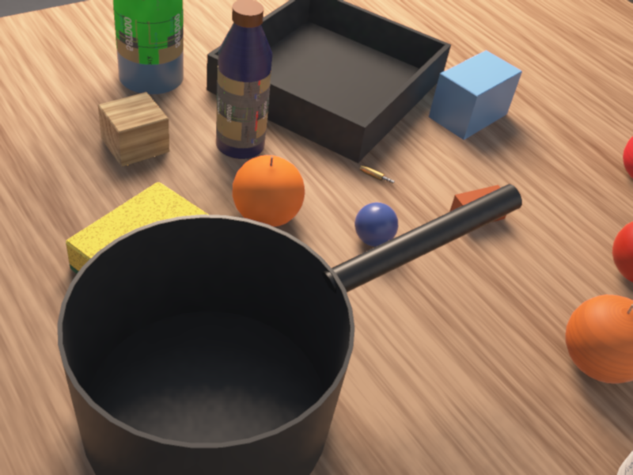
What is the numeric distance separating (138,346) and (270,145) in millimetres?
302

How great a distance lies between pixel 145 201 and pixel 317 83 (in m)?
0.317

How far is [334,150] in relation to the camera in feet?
2.783

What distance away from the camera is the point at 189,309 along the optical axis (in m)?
0.660

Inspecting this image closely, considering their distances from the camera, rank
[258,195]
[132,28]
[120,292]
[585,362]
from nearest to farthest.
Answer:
1. [120,292]
2. [585,362]
3. [258,195]
4. [132,28]

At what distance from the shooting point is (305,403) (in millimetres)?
613

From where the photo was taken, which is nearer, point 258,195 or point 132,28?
point 258,195

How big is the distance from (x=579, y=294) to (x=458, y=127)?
0.828ft

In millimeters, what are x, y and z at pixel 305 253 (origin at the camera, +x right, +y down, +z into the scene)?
(-8, 12, 583)

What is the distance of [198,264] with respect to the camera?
0.625 meters

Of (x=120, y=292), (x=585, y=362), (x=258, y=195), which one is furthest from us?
(x=258, y=195)

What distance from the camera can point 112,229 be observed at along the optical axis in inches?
26.73

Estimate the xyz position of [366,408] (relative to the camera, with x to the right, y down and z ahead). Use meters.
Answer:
(0.041, 0.139, 0.620)

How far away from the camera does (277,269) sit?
61.4cm

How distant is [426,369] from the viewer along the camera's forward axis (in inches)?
25.79

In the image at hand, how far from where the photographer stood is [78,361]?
562 mm

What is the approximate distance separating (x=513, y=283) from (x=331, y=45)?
429 millimetres

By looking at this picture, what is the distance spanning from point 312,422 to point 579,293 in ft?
1.187

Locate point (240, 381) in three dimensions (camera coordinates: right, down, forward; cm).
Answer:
(-6.2, 11.7, 62.0)

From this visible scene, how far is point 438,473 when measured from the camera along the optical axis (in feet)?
1.925

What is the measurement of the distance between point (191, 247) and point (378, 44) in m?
0.501

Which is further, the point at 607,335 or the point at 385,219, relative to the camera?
the point at 385,219
